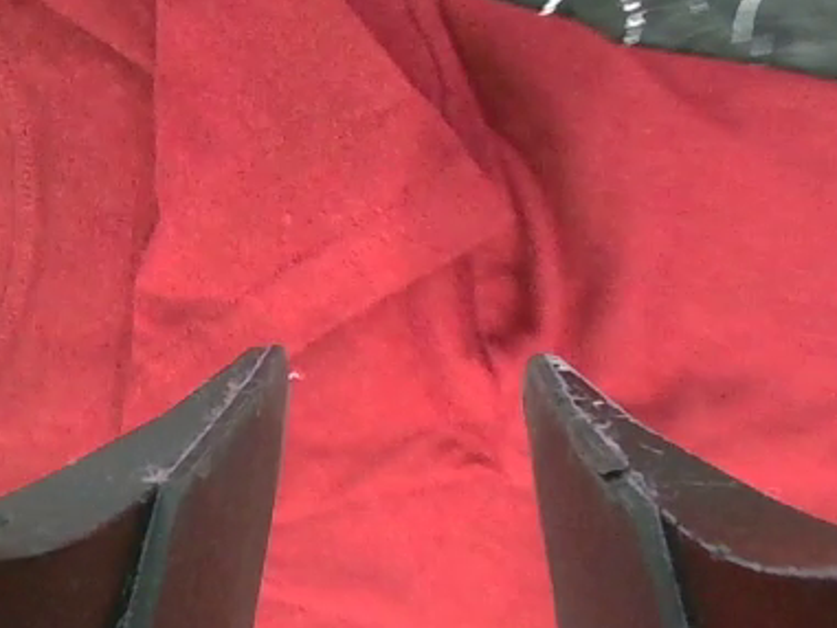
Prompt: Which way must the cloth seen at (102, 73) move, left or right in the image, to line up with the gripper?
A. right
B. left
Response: A. right

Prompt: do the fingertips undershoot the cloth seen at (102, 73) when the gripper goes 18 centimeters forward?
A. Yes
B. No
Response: B. No

